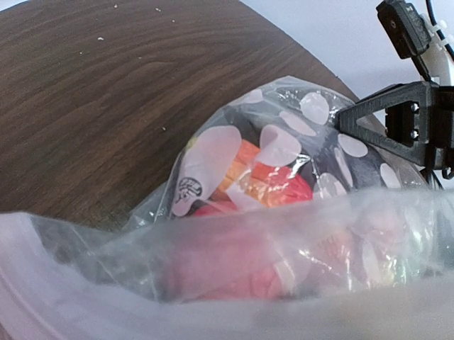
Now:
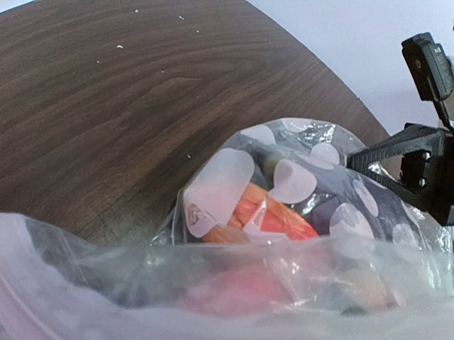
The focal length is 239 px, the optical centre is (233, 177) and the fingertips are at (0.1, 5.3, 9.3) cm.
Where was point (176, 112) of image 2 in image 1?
[152, 92]
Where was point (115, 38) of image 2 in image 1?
[97, 31]
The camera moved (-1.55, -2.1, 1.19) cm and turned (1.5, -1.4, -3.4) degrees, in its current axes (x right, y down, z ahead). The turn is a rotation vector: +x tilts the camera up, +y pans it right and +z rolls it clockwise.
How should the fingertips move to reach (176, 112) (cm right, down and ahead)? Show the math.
In image 1: (152, 92)
Lens distortion: too large to triangulate
Depth ≈ 18.1 cm
Right of the camera ≈ -4.5 cm
Down from the camera ≈ -5.1 cm
From the fingertips = (right, down, depth) - fingertips = (-4.5, -5.1, 18.1) - (0.1, 5.3, 9.3) = (-4.6, -10.4, 8.8) cm
Between the fingers? no
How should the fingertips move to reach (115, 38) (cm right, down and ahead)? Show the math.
In image 1: (97, 31)
Lens distortion: too large to triangulate
Depth ≈ 19.2 cm
Right of the camera ≈ -11.7 cm
Down from the camera ≈ -13.9 cm
From the fingertips = (right, down, depth) - fingertips = (-11.7, -13.9, 19.2) - (0.1, 5.3, 9.3) = (-11.8, -19.2, 9.9) cm
Between the fingers? no
